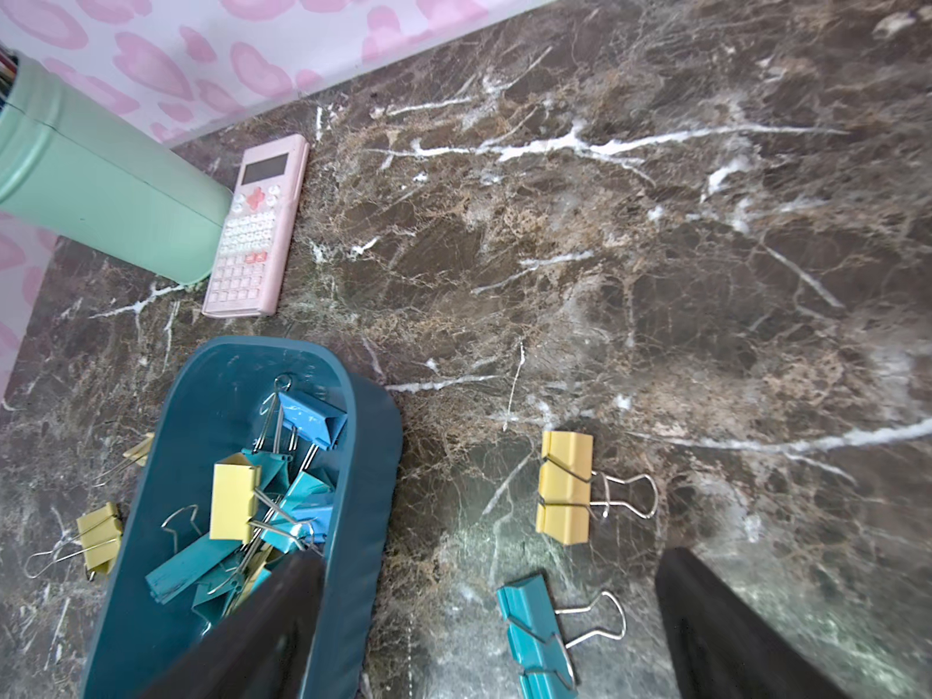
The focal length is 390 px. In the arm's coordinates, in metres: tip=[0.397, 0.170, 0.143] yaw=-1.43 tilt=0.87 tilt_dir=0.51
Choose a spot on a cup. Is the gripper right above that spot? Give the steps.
Cup: pixel (87, 176)
Going straight down, the gripper lands at: (574, 534)
Offset right in the image ≈ -0.326 m
Offset up in the image ≈ 0.226 m
Image right, in the arm's axes = (cos(yaw), sin(yaw)) = (cos(-1.43), sin(-1.43)) = (0.140, -0.990)
Image up, in the arm's axes = (-sin(yaw), cos(yaw)) = (0.990, 0.140)
Move = offset right × image right + offset up × image up = -0.326 × (0.140, -0.990) + 0.226 × (0.990, 0.140) = (0.178, 0.354) m
New position = tip + move = (0.397, 0.170) + (0.178, 0.354) = (0.575, 0.524) m
Length of the move = √(0.178² + 0.354²) = 0.396 m
Lined up (within 0.02 m)? 0.396 ≥ 0.02, so no
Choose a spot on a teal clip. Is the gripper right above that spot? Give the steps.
Teal clip: pixel (533, 630)
Going straight down, the gripper lands at: (574, 534)
Offset right in the image ≈ -0.022 m
Offset up in the image ≈ -0.040 m
Image right, in the arm's axes = (cos(yaw), sin(yaw)) = (cos(-1.43), sin(-1.43)) = (0.140, -0.990)
Image up, in the arm's axes = (-sin(yaw), cos(yaw)) = (0.990, 0.140)
Move = offset right × image right + offset up × image up = -0.022 × (0.140, -0.990) + (-0.040) × (0.990, 0.140) = (-0.043, 0.016) m
New position = tip + move = (0.397, 0.170) + (-0.043, 0.016) = (0.354, 0.186) m
Length of the move = √((-0.043)² + 0.016²) = 0.046 m
Lined up (within 0.02 m)? 0.046 ≥ 0.02, so no
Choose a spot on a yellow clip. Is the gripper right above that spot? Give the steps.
Yellow clip: pixel (565, 484)
Going straight down, the gripper lands at: (574, 534)
Offset right in the image ≈ -0.002 m
Offset up in the image ≈ 0.021 m
Image right, in the arm's axes = (cos(yaw), sin(yaw)) = (cos(-1.43), sin(-1.43)) = (0.140, -0.990)
Image up, in the arm's axes = (-sin(yaw), cos(yaw)) = (0.990, 0.140)
Move = offset right × image right + offset up × image up = -0.002 × (0.140, -0.990) + 0.021 × (0.990, 0.140) = (0.021, 0.005) m
New position = tip + move = (0.397, 0.170) + (0.021, 0.005) = (0.418, 0.175) m
Length of the move = √(0.021² + 0.005²) = 0.022 m
Lined up (within 0.02 m)? 0.022 ≥ 0.02, so no
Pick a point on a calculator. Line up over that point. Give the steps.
Calculator: pixel (256, 231)
Going straight down, the gripper lands at: (574, 534)
Offset right in the image ≈ -0.265 m
Offset up in the image ≈ 0.224 m
Image right, in the arm's axes = (cos(yaw), sin(yaw)) = (cos(-1.43), sin(-1.43)) = (0.140, -0.990)
Image up, in the arm's axes = (-sin(yaw), cos(yaw)) = (0.990, 0.140)
Move = offset right × image right + offset up × image up = -0.265 × (0.140, -0.990) + 0.224 × (0.990, 0.140) = (0.185, 0.294) m
New position = tip + move = (0.397, 0.170) + (0.185, 0.294) = (0.582, 0.464) m
Length of the move = √(0.185² + 0.294²) = 0.347 m
Already lined up (within 0.02 m)? 0.347 ≥ 0.02, so no
